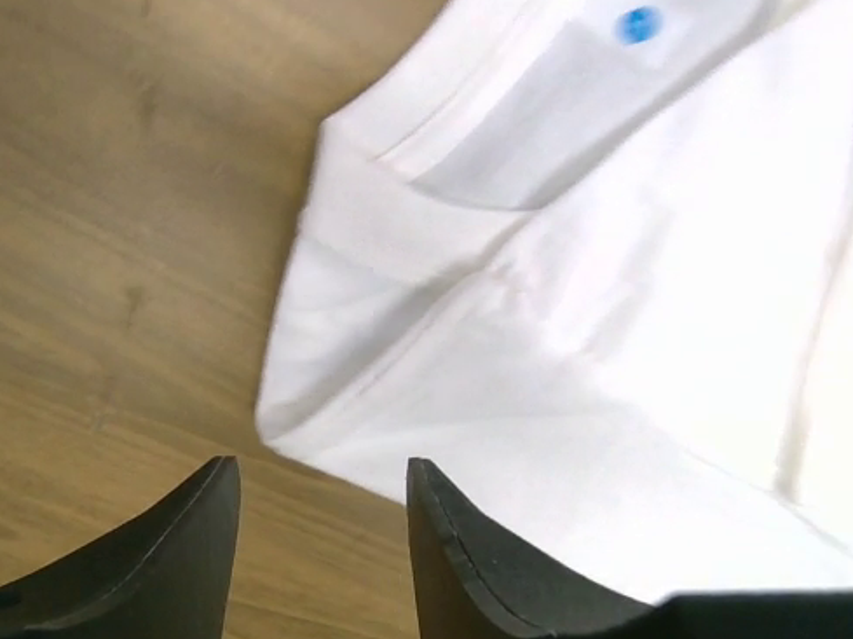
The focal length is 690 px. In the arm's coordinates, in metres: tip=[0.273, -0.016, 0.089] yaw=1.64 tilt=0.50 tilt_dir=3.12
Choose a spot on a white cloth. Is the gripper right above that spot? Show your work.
White cloth: at (595, 278)
Spot straight below the gripper: (319, 356)
Offset right in the image ~ 0.087 m
Offset up in the image ~ 0.024 m
Image right, in the arm's axes = (cos(yaw), sin(yaw)) = (cos(1.64), sin(1.64)) = (-0.069, 0.998)
Image up, in the arm's axes = (-sin(yaw), cos(yaw)) = (-0.998, -0.069)
Move = offset right * image right + offset up * image up = 0.087 * (-0.069, 0.998) + 0.024 * (-0.998, -0.069) = (-0.030, 0.085) m
Goal = tip + move = (0.273, -0.016) + (-0.030, 0.085) = (0.243, 0.069) m
Length of the move = sqrt((-0.030)**2 + 0.085**2) = 0.090 m
Lined up (within 0.02 m)? 0.090 >= 0.02, so no
